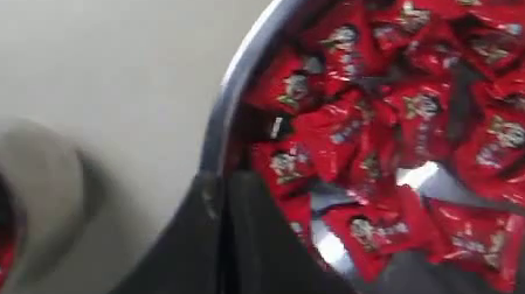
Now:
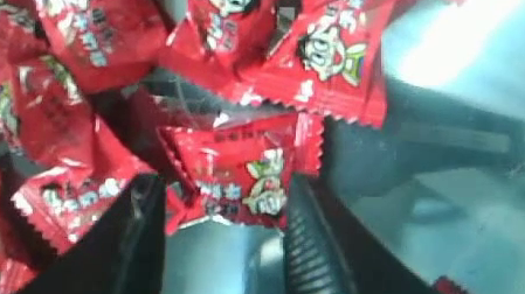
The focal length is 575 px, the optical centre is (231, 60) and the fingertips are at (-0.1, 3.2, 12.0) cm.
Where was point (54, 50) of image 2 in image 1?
[403, 138]
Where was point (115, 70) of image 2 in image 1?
[425, 158]
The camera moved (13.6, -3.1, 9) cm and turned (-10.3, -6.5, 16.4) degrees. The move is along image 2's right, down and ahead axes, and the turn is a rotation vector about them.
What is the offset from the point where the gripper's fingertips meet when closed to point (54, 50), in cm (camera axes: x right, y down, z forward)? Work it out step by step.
Same point in image 1: (403, 138)
Lens distortion: small
Without the rotation = (403, 138) rotated by (10.3, 6.5, -16.4) degrees = (477, -27)
Disparity in x = 477 - 54 = 423 px
Pixels from centre = 477 - 231 = 246 px
Depth = (focal length * move right - pixels from centre * move ahead) / disparity = (575 * 13.6 - 246 * 9) / 423 = (7820 - 2214) / 423 = 5606 / 423 = 13.3 cm
Right of the camera = (x - centre x) * depth / focal length = (54 - 231) * 13.3 / 575 = -4.1 cm
Down from the camera = (y - centre y) * depth / focal length = (50 - 60) * 13.3 / 575 = -0.2 cm
Offset = (right, down, depth) - fingertips = (-4.1, -0.2, 13.3) - (-0.1, 3.2, 12.0) = (-4.0, -3.4, 1.3) cm
Between the fingers? no
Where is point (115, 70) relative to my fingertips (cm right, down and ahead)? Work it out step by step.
Same point in image 1: (425, 158)
Lens distortion: small
Without the rotation = (425, 158) rotated by (10.3, 6.5, -16.4) degrees = (505, -13)
Disparity in x = 505 - 115 = 390 px
Pixels from centre = 505 - 231 = 274 px
Depth = (focal length * move right - pixels from centre * move ahead) / disparity = (575 * 13.6 - 274 * 9) / 390 = (7820 - 2466) / 390 = 5354 / 390 = 13.7 cm
Right of the camera = (x - centre x) * depth / focal length = (115 - 231) * 13.7 / 575 = -2.8 cm
Down from the camera = (y - centre y) * depth / focal length = (70 - 60) * 13.7 / 575 = 0.2 cm
Offset = (right, down, depth) - fingertips = (-2.8, 0.2, 13.7) - (-0.1, 3.2, 12.0) = (-2.7, -3.0, 1.7) cm
Between the fingers? no
